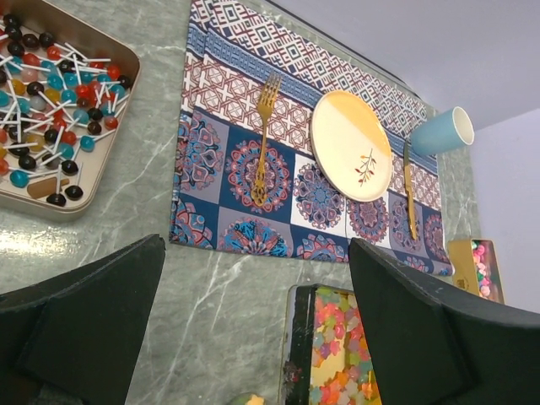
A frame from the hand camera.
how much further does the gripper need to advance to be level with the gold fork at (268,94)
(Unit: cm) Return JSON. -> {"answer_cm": 37.5}
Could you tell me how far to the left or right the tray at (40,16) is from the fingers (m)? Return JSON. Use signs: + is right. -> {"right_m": -0.223}
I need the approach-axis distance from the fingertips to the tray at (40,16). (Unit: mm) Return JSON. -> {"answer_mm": 264}
